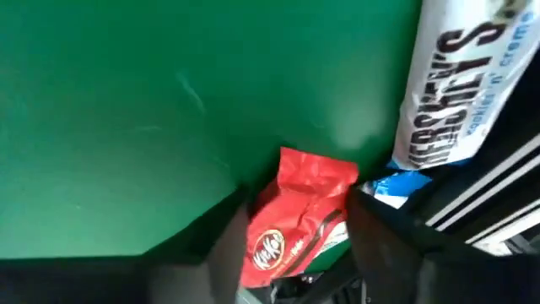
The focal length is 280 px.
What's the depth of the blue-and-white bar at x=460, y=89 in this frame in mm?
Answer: 76 mm
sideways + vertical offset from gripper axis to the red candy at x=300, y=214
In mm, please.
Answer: 1 mm left, then 6 mm down
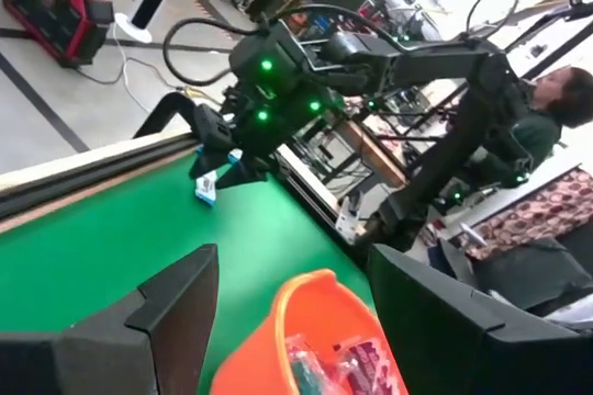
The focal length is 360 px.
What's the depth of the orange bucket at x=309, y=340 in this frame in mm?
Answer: 354 mm
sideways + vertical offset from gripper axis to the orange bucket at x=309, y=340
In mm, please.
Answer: 32 mm right, then 197 mm down
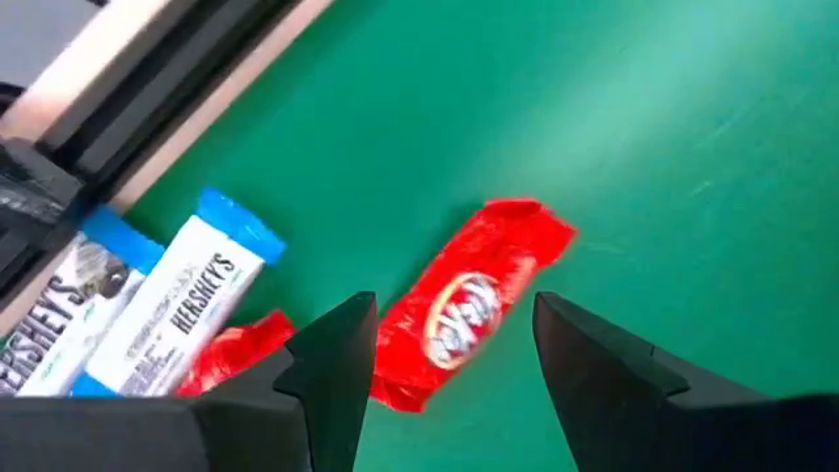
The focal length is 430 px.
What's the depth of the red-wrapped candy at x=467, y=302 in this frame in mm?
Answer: 142 mm
